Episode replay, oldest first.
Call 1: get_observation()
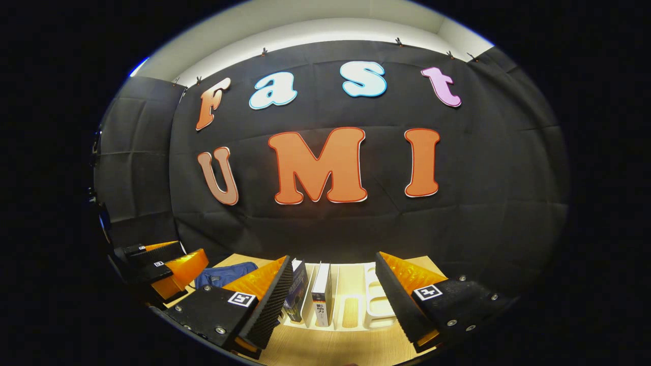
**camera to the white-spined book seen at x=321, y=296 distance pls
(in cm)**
29.1 centimetres.

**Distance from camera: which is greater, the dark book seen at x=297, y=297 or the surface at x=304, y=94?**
The surface at x=304, y=94.

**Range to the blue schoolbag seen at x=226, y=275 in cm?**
46.7 centimetres.

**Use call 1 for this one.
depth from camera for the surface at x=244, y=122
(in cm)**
56.6 centimetres.

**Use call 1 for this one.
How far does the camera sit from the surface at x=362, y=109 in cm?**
53.3 centimetres.

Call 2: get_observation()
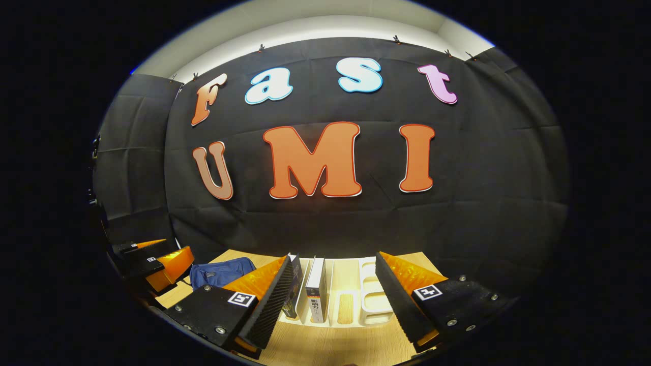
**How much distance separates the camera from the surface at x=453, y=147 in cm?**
53.2 centimetres.

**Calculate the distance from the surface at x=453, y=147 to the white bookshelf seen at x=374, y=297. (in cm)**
71.7 centimetres.

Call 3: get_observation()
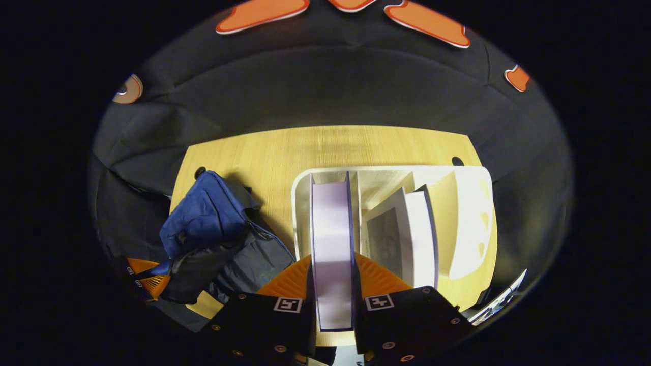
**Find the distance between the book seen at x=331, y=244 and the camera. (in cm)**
12.7 centimetres.

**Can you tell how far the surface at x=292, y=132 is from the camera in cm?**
43.9 centimetres.

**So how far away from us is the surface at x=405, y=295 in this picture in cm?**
6.2 centimetres.

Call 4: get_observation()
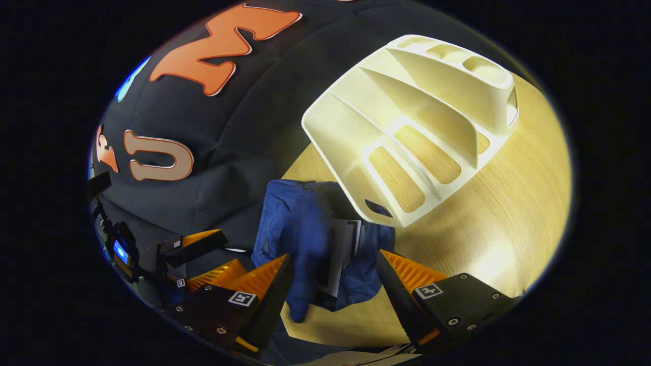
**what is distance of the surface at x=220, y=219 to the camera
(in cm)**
53.0 centimetres.

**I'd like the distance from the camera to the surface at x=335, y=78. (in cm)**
37.4 centimetres.

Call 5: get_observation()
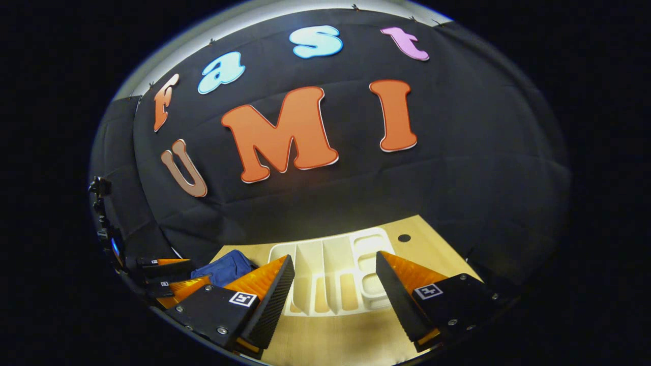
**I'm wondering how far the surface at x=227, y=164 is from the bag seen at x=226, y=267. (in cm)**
42.8 centimetres.

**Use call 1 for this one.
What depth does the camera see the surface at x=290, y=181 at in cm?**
60.8 centimetres.

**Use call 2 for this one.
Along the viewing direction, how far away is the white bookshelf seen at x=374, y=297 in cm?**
32.6 centimetres.

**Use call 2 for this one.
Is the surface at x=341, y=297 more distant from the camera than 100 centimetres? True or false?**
False.

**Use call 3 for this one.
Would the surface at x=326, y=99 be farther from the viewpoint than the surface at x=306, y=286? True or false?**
True.

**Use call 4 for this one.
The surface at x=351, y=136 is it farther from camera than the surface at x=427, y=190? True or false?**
True.

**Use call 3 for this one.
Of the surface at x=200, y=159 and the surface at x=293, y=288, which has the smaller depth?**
The surface at x=293, y=288.

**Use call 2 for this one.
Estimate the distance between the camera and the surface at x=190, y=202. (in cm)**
64.6 centimetres.

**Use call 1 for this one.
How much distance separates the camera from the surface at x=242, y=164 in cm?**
60.7 centimetres.

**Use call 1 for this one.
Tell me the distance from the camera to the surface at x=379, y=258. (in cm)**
13.1 centimetres.

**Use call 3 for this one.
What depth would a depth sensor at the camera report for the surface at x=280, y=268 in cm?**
28.5 centimetres.

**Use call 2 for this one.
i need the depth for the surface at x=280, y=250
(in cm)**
73.1 centimetres.

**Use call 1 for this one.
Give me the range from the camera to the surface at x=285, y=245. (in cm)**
71.0 centimetres.

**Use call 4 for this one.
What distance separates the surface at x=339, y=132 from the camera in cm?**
29.5 centimetres.

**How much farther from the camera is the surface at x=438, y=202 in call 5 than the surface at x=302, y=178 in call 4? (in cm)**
12.0 centimetres.

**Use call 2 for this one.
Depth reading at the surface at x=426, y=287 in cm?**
6.6 centimetres.

